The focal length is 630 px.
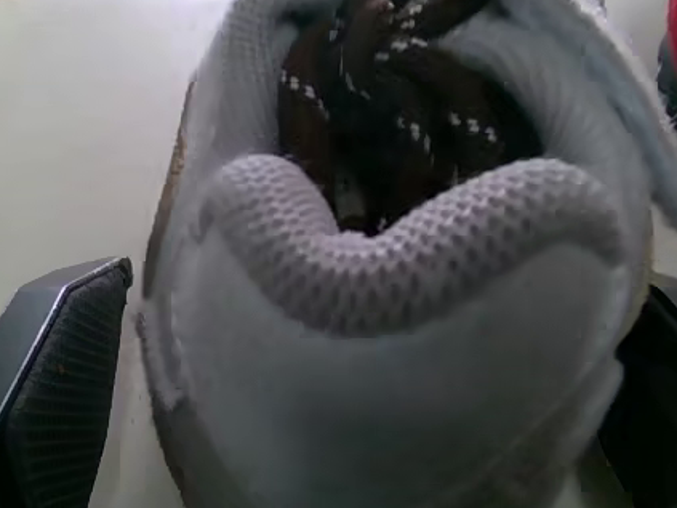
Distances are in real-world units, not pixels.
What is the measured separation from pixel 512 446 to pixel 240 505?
0.093 feet

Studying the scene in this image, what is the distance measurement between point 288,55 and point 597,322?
0.043 meters

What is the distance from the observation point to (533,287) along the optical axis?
0.190ft

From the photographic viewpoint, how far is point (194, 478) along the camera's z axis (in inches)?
2.65

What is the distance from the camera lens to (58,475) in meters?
0.066

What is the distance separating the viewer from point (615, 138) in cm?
6.6

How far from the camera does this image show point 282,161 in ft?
0.215

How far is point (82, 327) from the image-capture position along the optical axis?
0.247ft

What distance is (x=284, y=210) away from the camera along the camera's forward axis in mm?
60

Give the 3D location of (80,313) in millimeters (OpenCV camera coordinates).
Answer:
(-32, 7, 75)

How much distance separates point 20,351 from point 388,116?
47 mm

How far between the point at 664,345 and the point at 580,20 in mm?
37

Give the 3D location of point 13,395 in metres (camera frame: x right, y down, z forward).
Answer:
(-0.032, 0.014, 0.059)

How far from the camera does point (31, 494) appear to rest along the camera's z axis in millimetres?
60

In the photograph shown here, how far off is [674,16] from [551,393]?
0.327ft

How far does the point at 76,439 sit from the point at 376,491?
1.41 inches

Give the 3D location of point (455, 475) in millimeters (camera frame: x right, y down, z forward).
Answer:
(11, 21, 61)

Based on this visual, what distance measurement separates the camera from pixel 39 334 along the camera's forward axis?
67mm
